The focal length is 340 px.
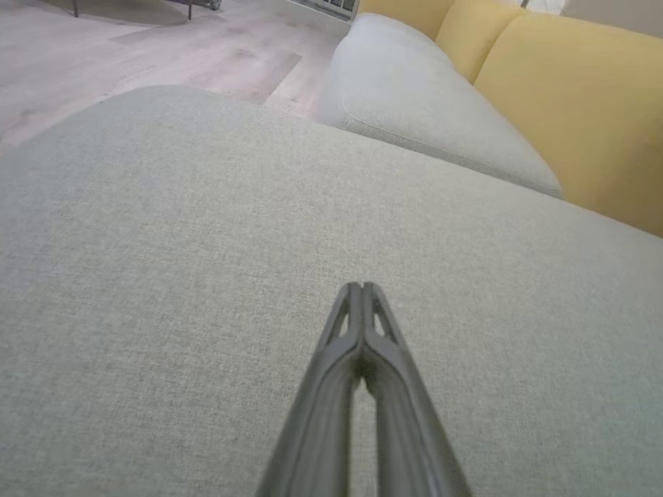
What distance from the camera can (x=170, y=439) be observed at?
0.532 ft

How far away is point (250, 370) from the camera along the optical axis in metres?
0.189

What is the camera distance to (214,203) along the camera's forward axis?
270mm

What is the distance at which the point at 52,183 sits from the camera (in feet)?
0.831

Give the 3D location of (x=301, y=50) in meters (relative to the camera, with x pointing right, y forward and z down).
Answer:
(-0.209, 2.287, -1.374)

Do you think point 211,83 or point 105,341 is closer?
point 105,341

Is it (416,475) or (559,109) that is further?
(559,109)

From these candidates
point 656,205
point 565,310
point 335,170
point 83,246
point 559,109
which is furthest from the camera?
point 559,109

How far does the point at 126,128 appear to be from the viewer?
1.095 ft

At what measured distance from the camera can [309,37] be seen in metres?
2.655

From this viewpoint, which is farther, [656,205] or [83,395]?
[656,205]

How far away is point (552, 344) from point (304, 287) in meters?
0.198

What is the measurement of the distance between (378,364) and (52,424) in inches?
6.49

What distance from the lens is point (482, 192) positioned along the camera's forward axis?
16.25 inches

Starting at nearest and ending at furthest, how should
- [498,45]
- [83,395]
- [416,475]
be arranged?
[416,475]
[83,395]
[498,45]

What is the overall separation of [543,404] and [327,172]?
0.882 feet

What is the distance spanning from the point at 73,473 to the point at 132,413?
3.0 centimetres

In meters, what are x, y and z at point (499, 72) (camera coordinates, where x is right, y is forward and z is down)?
(0.652, 1.232, -0.686)

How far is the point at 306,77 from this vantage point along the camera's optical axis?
6.037 ft

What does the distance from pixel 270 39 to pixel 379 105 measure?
203.1cm

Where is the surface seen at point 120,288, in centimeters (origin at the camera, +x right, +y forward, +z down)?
(-12.1, 20.1, 2.3)

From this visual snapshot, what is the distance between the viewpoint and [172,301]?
20.3cm

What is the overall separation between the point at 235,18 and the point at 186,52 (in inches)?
43.25
